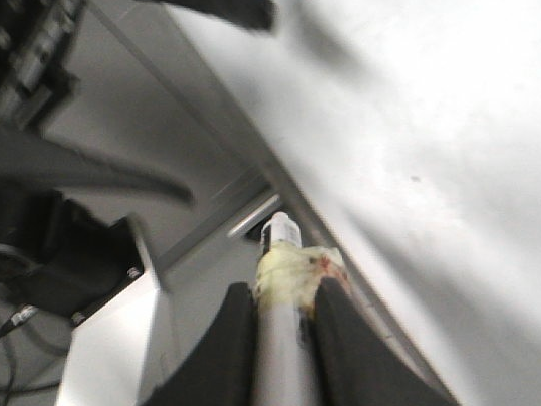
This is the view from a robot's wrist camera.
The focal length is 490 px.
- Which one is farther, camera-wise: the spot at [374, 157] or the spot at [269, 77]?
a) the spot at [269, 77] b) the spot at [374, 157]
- a)
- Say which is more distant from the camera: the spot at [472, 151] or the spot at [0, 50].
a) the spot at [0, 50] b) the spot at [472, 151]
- b)
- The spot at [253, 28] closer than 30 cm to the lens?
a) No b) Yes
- b)
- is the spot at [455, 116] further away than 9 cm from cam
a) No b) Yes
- b)
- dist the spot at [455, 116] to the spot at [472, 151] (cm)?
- 1.6 cm
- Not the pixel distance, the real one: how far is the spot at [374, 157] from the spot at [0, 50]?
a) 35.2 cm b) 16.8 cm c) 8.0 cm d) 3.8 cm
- b)
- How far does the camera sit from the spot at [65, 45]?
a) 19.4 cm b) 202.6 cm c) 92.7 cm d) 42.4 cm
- a)
